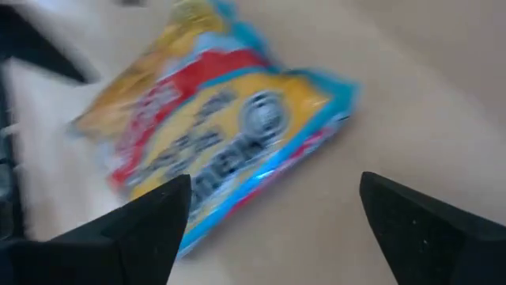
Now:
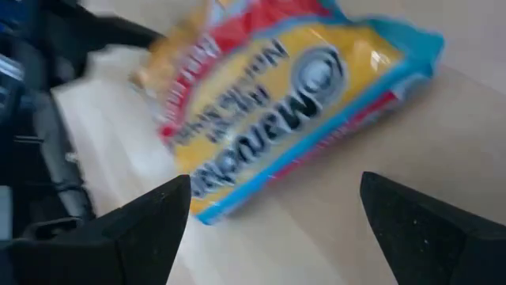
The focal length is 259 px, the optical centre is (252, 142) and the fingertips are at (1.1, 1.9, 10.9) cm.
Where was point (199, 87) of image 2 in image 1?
[156, 130]
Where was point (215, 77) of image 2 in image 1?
[171, 121]
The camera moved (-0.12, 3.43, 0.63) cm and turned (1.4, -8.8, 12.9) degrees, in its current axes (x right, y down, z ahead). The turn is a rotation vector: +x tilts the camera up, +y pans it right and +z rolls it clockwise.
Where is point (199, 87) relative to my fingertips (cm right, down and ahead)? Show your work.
Same point in image 1: (156, 130)
Lens distortion: small
With the camera's turn undone = (156, 130) rotated by (-1.4, 8.8, -12.9) degrees = (199, 153)
Disparity in y = 153 − 87 = 66 px
Pixels from centre = 153 − 142 = 11 px
Depth = (focal length × move down − pixels from centre × move ahead) / disparity = (259 × 3.43 − 11 × 0.63) / 66 = (888.37 − 6.93) / 66 = 881.44 / 66 = 13.4 cm
Right of the camera = (x − centre x) × depth / focal length = (199 − 252) × 13.4 / 259 = -2.7 cm
Down from the camera = (y − centre y) × depth / focal length = (87 − 142) × 13.4 / 259 = -2.8 cm
From the fingertips = (right, down, depth) − fingertips = (-2.7, -2.8, 13.4) − (1.1, 1.9, 10.9) = (-3.8, -4.7, 2.5) cm
If I closed now, would that point be between the fingertips? no
